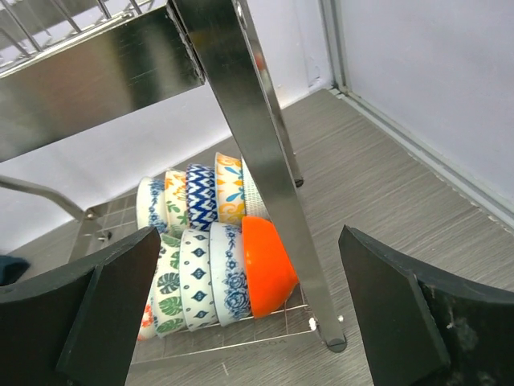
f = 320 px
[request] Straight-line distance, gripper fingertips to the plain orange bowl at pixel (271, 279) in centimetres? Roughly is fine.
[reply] 17 cm.
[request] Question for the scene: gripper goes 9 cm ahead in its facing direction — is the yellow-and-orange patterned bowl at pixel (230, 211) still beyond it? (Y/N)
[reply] Y.
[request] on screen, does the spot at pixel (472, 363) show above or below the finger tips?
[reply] Below.
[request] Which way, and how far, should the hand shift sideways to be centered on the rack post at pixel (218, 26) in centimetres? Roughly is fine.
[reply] Left 1 cm.
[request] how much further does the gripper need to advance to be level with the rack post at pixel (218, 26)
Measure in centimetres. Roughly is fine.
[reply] 3 cm.
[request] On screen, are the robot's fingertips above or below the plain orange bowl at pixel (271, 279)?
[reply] Above.
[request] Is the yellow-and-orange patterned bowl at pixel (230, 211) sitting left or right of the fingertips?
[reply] Left.
